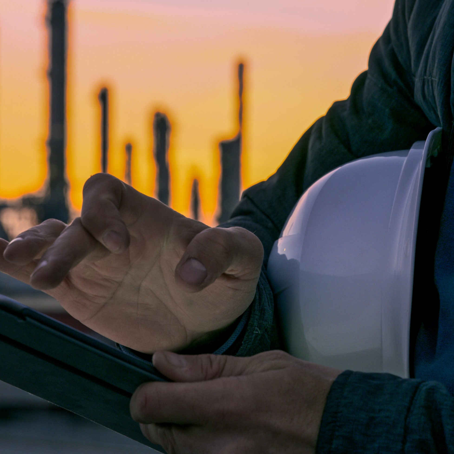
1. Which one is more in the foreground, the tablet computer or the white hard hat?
That's the tablet computer.
